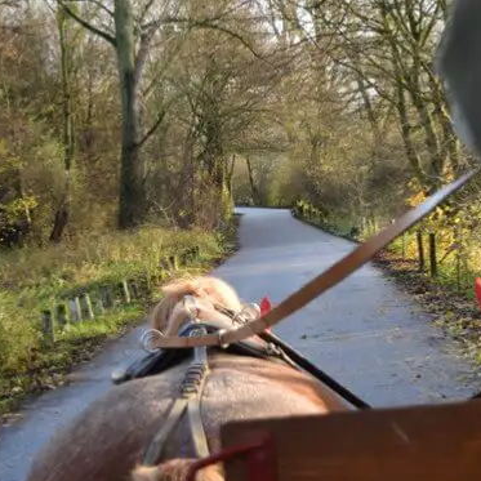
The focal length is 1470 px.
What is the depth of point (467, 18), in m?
1.912
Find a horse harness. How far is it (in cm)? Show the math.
Position in the image: (196, 373)
Edge pixels: (142, 461), (258, 308)
Apparent size = sqrt((258 - 142)^2 + (461 - 308)^2) = 192 px
Physical size: about 46.4 cm
Depth = focal length * physical size / apparent size = 1470 * 46.4 / 192 = 355.2 cm
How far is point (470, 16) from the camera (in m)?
1.910
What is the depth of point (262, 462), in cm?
262.3
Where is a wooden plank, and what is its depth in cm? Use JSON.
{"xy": [445, 451], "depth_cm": 267.0}
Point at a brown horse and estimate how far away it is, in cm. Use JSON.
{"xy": [134, 419], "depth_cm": 335.6}
